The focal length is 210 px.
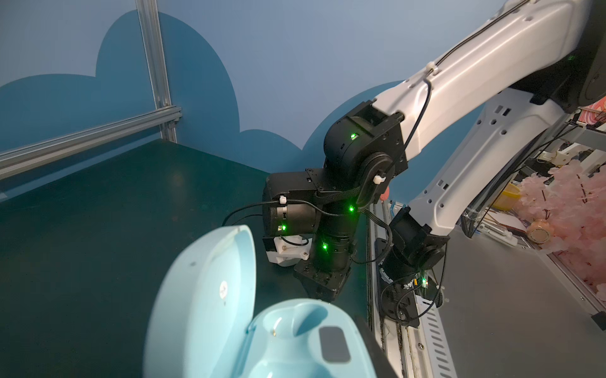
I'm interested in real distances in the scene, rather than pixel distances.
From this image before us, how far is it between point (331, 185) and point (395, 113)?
3.58 inches

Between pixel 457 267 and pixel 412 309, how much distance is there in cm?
22.5

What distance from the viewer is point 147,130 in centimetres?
62.8

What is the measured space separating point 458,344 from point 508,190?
657mm

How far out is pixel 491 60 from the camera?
0.644 feet

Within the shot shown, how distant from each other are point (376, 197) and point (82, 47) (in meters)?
0.645

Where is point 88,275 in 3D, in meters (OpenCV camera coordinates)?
(-0.323, 0.100, 0.325)

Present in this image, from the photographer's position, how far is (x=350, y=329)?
0.073 m

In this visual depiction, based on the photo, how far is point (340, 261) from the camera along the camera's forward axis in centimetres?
28.6

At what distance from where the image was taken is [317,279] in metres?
0.292

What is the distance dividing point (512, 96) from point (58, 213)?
726mm

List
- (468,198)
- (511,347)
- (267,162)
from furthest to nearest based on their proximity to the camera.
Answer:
(267,162), (511,347), (468,198)

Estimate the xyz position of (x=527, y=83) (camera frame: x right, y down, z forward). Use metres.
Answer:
(0.253, -0.127, 0.235)

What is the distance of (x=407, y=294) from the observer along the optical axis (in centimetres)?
40.3

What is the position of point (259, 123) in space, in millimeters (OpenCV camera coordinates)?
(-117, -225, 626)

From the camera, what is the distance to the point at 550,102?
22.9 centimetres

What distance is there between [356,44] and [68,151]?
0.645 m

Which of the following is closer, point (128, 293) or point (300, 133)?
point (128, 293)

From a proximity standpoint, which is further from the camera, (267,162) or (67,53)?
(267,162)

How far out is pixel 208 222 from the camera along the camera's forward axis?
0.455m

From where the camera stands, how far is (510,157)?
270mm

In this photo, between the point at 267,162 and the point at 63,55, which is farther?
the point at 267,162

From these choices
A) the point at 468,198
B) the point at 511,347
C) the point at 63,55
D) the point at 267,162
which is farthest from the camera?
the point at 267,162
